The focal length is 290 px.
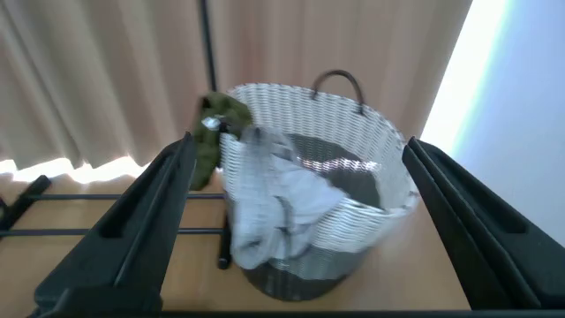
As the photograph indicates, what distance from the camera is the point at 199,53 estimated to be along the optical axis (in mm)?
891

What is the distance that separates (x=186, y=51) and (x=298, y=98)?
407mm

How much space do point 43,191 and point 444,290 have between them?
48.99 inches

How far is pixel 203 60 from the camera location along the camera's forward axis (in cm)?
90.7

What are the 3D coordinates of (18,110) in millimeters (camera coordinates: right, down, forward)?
(-828, -153, 901)

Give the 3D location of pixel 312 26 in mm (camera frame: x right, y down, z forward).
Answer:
(100, -423, 919)

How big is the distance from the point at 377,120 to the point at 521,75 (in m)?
0.434

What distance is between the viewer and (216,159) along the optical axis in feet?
1.843

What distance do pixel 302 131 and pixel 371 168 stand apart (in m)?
0.215

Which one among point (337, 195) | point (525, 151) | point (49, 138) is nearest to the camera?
point (337, 195)

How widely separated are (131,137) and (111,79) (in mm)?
213

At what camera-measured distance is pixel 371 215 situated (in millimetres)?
429

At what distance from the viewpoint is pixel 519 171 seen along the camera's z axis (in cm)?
70.1

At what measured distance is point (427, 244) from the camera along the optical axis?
836 mm

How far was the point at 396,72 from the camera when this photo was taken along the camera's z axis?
39.81 inches

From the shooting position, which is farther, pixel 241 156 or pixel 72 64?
pixel 72 64

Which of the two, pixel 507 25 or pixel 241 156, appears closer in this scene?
pixel 241 156

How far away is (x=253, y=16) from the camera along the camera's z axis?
0.873 meters

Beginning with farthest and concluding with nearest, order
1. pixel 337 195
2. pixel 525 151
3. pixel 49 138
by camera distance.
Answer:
1. pixel 49 138
2. pixel 525 151
3. pixel 337 195

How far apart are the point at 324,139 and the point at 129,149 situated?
0.736 metres

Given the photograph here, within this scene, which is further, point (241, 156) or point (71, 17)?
point (71, 17)

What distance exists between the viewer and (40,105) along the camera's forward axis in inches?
36.07

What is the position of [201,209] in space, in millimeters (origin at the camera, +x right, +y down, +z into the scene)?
(-250, 160, 914)
